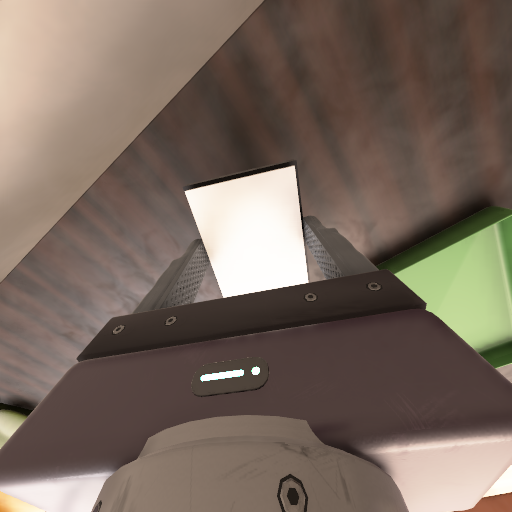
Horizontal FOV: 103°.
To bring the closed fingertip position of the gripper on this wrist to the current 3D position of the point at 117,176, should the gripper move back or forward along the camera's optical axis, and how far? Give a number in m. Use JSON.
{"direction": "forward", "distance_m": 0.037}

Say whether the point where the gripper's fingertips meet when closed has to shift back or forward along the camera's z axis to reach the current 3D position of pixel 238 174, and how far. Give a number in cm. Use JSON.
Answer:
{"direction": "back", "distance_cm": 3.1}

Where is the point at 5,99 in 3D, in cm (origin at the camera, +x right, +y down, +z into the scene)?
(-40.8, -25.5, 32.7)

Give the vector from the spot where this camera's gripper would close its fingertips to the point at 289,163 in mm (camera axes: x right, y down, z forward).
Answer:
(27, -54, -35)

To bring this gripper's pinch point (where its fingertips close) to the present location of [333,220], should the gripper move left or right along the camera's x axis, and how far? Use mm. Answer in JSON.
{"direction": "right", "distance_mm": 96}

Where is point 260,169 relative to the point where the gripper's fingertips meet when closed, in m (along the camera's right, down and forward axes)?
(0.005, -0.051, -0.033)

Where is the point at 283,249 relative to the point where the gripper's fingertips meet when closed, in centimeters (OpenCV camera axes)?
(2.5, 0.9, -1.0)

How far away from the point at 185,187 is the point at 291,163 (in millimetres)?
84

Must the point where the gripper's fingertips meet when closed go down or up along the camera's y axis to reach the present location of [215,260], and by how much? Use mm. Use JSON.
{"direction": "down", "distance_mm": 19}

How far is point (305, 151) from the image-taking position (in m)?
0.21

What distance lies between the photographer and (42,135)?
1.442 ft

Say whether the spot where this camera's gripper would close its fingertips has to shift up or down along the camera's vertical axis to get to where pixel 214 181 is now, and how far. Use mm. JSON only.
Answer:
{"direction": "up", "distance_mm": 43}

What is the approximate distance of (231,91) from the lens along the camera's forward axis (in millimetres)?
188

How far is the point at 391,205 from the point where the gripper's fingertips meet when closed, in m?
0.17

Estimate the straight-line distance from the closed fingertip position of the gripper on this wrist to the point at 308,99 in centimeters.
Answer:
14.4

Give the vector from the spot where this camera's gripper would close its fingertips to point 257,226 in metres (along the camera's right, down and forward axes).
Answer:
(0.003, -0.009, -0.020)

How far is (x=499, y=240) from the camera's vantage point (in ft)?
0.83

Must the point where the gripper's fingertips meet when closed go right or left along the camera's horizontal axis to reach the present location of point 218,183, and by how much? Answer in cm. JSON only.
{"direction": "left", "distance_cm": 2.7}

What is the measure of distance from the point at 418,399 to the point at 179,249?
263 mm

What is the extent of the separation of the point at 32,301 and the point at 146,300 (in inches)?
13.49
